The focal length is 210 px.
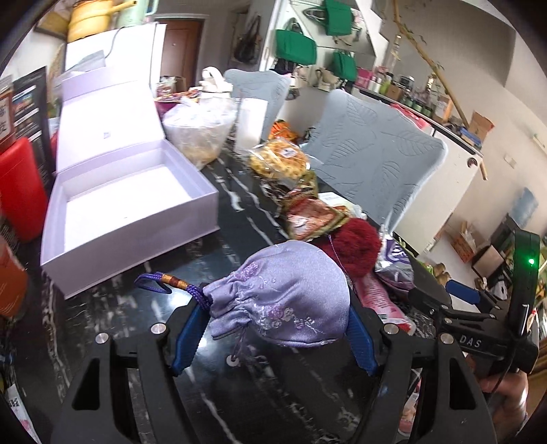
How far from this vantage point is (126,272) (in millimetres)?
191

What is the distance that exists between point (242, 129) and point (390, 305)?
421 mm

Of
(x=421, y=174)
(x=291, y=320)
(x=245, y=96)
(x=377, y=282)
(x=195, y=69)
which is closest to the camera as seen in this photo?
(x=291, y=320)

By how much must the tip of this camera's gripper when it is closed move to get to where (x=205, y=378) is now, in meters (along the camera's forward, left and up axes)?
(0.007, 0.056, -0.090)

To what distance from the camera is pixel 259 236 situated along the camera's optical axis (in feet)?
0.90

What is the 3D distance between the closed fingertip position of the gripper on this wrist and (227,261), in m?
0.12

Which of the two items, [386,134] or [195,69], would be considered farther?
[195,69]

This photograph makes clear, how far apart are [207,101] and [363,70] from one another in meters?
1.66

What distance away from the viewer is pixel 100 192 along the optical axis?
0.879ft

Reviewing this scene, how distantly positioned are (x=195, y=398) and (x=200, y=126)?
15.03 inches

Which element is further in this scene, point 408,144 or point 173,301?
point 408,144

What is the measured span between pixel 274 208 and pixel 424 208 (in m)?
1.49

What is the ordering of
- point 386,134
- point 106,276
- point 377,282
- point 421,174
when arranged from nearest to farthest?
point 106,276 < point 377,282 < point 421,174 < point 386,134

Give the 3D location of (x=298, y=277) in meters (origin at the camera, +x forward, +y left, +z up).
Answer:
(0.091, -0.012, -0.021)

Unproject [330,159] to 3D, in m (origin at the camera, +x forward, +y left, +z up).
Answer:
(0.639, -0.188, 0.233)

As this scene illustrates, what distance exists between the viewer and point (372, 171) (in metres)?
0.55

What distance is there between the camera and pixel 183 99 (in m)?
0.37

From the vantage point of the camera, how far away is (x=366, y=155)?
56.1 cm

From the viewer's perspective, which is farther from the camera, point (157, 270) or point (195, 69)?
point (195, 69)

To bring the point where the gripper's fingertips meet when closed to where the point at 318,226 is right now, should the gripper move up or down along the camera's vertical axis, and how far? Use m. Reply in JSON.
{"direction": "up", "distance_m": 0.041}

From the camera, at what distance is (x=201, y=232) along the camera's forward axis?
0.25 meters

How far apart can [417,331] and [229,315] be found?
250 millimetres

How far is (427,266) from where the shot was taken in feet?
4.23

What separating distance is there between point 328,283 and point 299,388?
0.408ft

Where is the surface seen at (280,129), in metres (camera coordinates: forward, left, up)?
(1.988, -0.080, 1.044)

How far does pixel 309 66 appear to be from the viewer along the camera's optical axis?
1.75 metres

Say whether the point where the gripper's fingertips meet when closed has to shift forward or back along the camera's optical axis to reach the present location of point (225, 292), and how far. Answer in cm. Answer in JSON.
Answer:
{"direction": "back", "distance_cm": 3.9}
